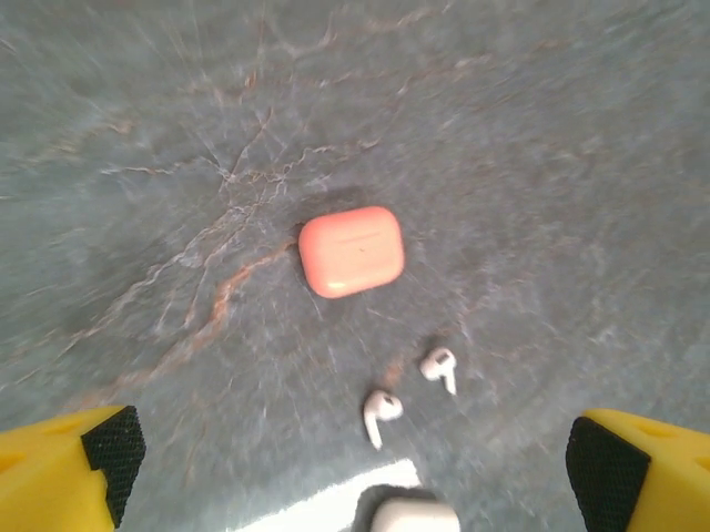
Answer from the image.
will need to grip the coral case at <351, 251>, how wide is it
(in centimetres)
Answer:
6.0 cm
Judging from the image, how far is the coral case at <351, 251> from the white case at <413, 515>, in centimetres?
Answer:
16.3 cm
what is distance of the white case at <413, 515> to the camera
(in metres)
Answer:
0.258 m
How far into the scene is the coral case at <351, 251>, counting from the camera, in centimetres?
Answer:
23.4 cm
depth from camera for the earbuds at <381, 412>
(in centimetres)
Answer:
25.3 cm
